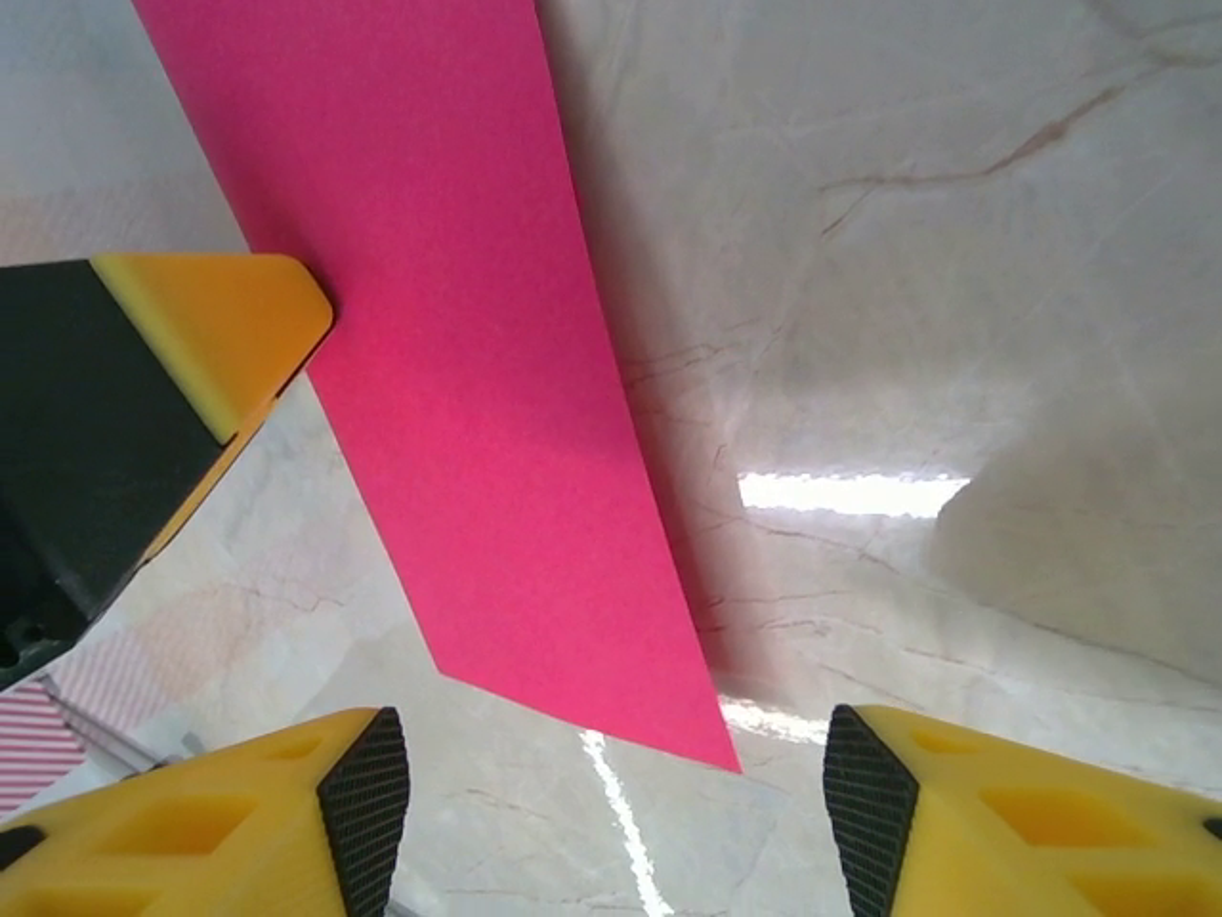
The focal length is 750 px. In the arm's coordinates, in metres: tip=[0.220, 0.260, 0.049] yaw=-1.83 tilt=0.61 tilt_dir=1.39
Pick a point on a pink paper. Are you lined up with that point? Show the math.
Pink paper: at (379, 134)
Where the gripper would land, going straight down: (754, 577)
Gap right in the image ≈ -0.072 m
Gap up in the image ≈ 0.064 m
Image right, in the arm's axes = (cos(yaw), sin(yaw)) = (cos(-1.83), sin(-1.83)) = (-0.256, -0.967)
Image up, in the arm's axes = (-sin(yaw), cos(yaw)) = (0.967, -0.256)
Move = gap right * image right + gap up * image up = -0.072 * (-0.256, -0.967) + 0.064 * (0.967, -0.256) = (0.080, 0.053) m
Goal = tip + move = (0.220, 0.260) + (0.080, 0.053) = (0.300, 0.313) m
Distance to move = sqrt(0.080^2 + 0.053^2) = 0.096 m
Lined up (within 0.02 m)? 0.096 >= 0.02, so no
